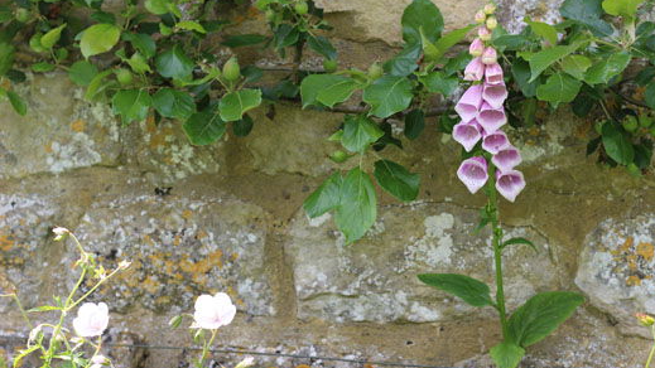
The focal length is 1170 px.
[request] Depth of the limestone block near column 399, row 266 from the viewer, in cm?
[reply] about 136.8 centimeters
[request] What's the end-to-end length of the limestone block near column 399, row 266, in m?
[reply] about 0.301 meters
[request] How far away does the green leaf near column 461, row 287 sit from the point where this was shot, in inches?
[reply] about 50.4 inches
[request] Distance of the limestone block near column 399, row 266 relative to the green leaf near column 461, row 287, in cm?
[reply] about 11.1 centimeters
